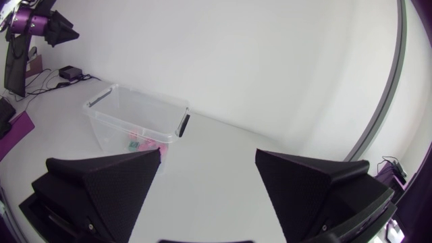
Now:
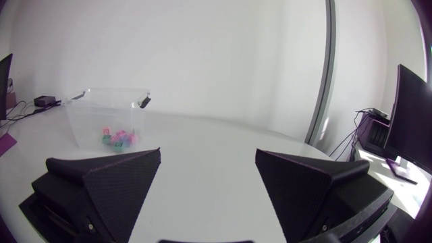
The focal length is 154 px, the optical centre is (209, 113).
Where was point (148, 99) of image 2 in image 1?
[187, 117]
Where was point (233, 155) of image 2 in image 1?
[262, 189]
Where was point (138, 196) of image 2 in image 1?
on the gripper
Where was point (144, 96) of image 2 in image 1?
[183, 112]
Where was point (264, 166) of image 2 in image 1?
on the gripper
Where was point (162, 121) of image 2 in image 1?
[196, 126]
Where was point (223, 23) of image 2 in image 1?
[285, 30]
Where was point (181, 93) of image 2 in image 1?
[222, 97]
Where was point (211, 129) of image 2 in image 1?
[246, 148]
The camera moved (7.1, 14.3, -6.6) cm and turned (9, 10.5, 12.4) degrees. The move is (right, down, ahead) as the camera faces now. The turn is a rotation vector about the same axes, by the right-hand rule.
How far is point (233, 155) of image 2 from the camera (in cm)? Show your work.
Same point in image 1: (262, 189)
Lens distortion: too large to triangulate
Depth ≈ 49.7 cm
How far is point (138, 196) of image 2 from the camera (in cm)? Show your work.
Same point in image 1: it moves with the camera, so can't triangulate
Depth ≈ 7.8 cm
